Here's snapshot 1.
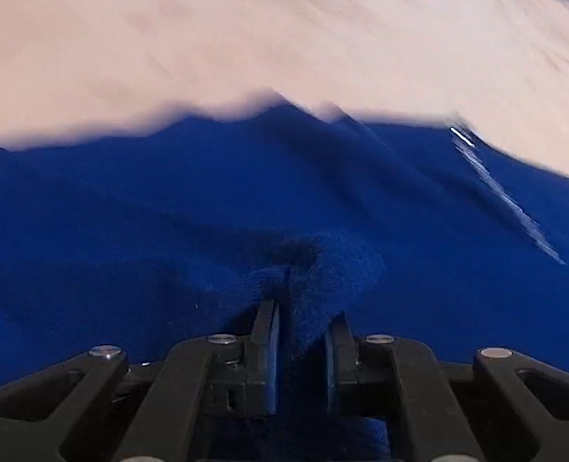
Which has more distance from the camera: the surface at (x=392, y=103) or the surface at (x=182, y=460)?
The surface at (x=392, y=103).
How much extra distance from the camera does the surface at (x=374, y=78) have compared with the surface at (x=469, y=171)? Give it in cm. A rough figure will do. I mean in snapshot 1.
4 cm.
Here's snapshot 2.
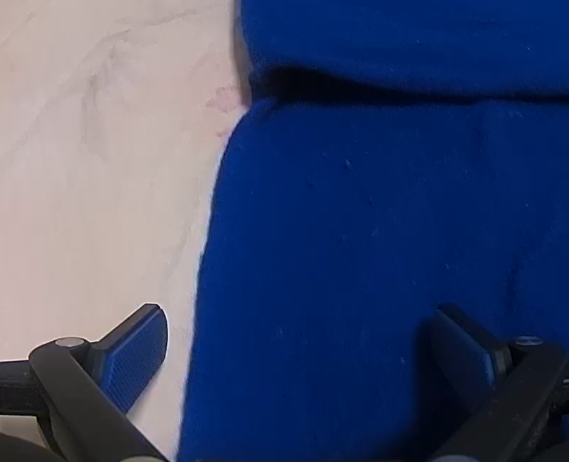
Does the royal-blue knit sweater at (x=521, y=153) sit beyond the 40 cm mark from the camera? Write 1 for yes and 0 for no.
0
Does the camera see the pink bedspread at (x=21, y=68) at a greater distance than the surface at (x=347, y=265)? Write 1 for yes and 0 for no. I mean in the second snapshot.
1
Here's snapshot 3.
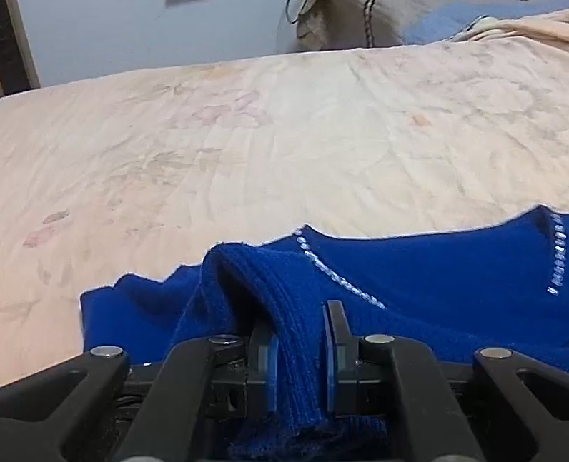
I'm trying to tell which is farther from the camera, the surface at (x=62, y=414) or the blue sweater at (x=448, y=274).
The blue sweater at (x=448, y=274).
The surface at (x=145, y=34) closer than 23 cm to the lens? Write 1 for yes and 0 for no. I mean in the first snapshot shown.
0
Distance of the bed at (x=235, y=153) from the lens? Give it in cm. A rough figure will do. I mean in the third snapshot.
49 cm.
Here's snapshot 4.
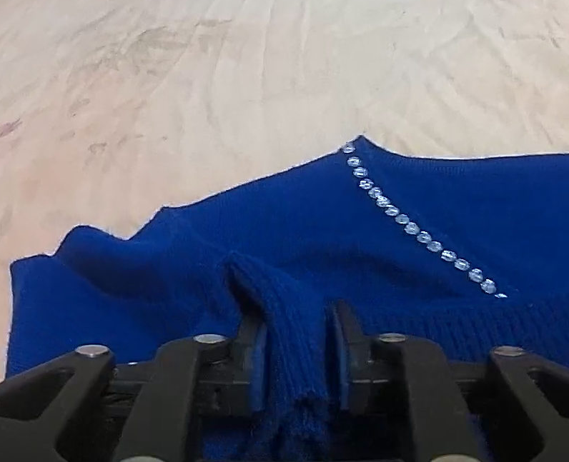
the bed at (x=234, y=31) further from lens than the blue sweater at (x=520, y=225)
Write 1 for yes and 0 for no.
1
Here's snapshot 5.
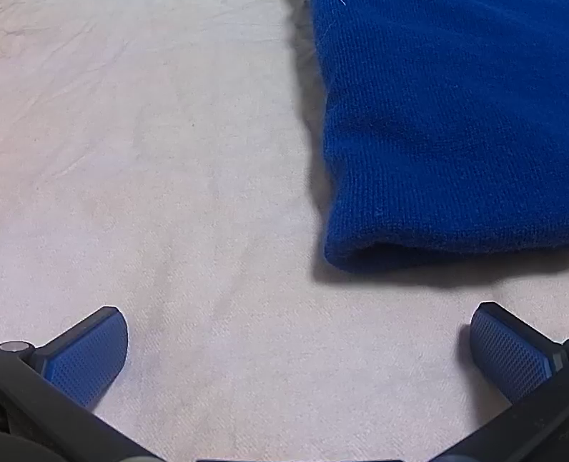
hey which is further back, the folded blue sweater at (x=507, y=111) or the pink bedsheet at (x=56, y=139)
The pink bedsheet.
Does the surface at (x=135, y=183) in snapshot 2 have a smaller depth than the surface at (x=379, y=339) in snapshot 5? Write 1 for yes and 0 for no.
0
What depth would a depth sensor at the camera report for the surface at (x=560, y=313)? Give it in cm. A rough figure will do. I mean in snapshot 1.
24 cm.
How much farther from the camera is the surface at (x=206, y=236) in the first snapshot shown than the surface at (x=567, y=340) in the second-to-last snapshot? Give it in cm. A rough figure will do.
7 cm.
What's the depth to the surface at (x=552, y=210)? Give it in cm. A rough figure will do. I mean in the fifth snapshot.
15 cm.
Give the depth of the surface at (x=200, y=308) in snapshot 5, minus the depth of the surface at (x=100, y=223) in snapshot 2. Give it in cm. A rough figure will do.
-4 cm.
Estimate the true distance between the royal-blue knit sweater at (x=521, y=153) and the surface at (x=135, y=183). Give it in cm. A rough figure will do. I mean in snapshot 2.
15 cm.
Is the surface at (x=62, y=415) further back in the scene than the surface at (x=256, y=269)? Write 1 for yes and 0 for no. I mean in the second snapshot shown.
0
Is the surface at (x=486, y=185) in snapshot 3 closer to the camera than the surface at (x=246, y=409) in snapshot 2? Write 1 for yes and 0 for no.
0
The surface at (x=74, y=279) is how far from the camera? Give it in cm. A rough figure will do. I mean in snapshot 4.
20 cm.
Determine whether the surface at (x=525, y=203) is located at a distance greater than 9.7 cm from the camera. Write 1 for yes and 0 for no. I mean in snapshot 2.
1
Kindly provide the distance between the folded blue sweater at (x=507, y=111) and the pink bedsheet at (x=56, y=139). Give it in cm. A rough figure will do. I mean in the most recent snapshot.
19 cm.
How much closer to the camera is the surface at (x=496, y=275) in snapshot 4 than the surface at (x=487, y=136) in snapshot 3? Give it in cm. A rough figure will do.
28 cm.
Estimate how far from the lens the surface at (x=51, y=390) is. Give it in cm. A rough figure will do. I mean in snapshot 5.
8 cm.
